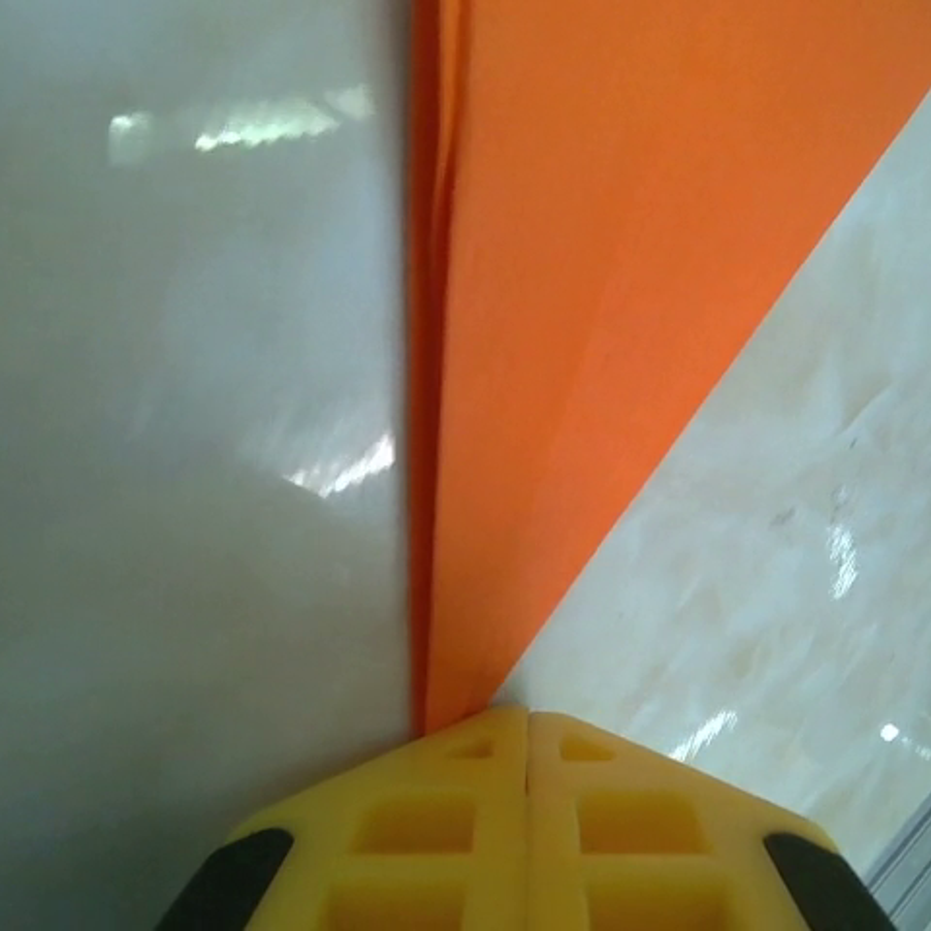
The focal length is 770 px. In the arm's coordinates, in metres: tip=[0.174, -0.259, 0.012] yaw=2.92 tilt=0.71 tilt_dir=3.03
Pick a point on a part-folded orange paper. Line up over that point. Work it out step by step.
Part-folded orange paper: at (633, 165)
Going straight down, the gripper lands at: (519, 742)
Error right in the picture ≈ 0.015 m
Error up in the picture ≈ 0.067 m
Picture right, in the arm's axes = (cos(yaw), sin(yaw)) = (cos(2.92), sin(2.92)) = (-0.976, 0.220)
Picture up, in the arm's axes = (-sin(yaw), cos(yaw)) = (-0.220, -0.976)
Move = error right · picture right + error up · picture up = 0.015 · (-0.976, 0.220) + 0.067 · (-0.220, -0.976) = (-0.029, -0.062) m
Goal = tip + move = (0.174, -0.259) + (-0.029, -0.062) = (0.145, -0.321) m
Distance to move = √((-0.029)² + (-0.062)²) = 0.068 m
Lined up to begin with (within 0.02 m)? 0.068 ≥ 0.02, so no
